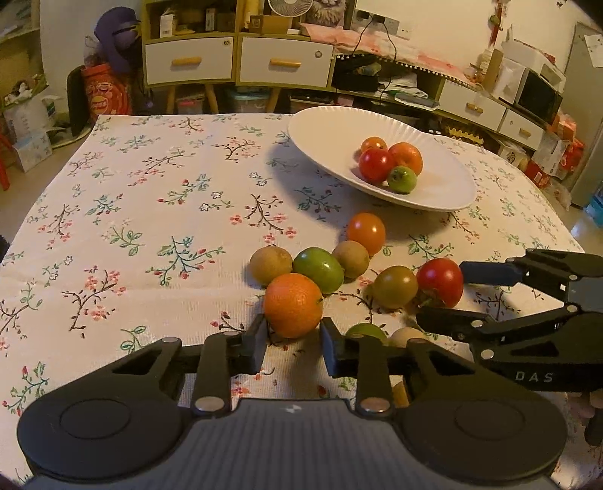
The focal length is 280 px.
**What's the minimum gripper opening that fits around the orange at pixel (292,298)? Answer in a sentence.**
That'd be about 3.1 centimeters.

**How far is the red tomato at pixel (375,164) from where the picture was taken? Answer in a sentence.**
It's 25.4 centimeters away.

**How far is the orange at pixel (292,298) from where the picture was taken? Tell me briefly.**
Estimated at 14.3 centimeters.

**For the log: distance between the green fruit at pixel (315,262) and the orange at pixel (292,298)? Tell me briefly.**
4.1 centimeters or so.

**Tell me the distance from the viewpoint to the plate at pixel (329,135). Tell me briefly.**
Approximately 29.9 centimeters.

